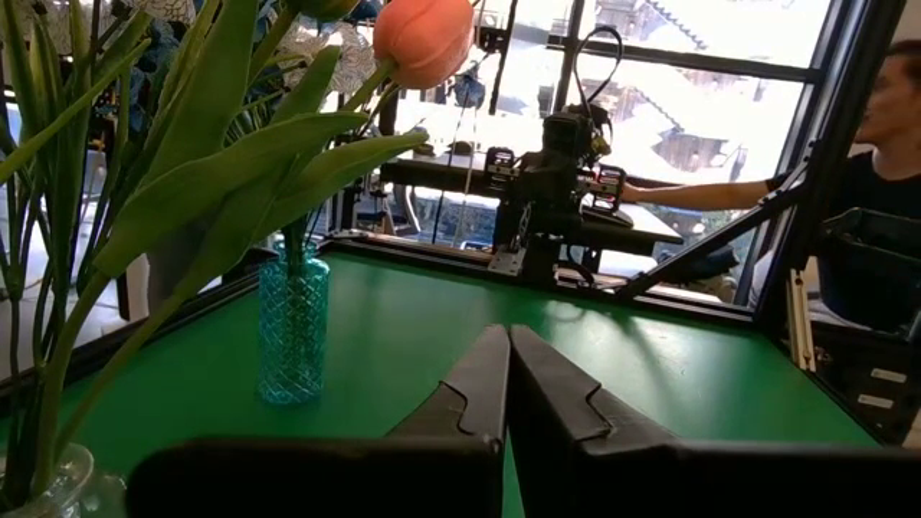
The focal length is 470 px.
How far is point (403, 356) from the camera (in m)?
0.512
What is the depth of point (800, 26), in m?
2.947
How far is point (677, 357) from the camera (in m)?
0.609
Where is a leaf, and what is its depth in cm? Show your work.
Position in the image: (187, 192)
Endpoints: (104, 247), (317, 115)
Span in the image = √((317 - 104)² + (247 - 115)²) = 251 px
Physical span ≈ 9.0 cm
Depth = focal length × physical span / span in the image = 470 × 9.0 / 251 = 16.9 cm
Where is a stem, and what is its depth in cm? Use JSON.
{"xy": [55, 373], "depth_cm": 16.2}
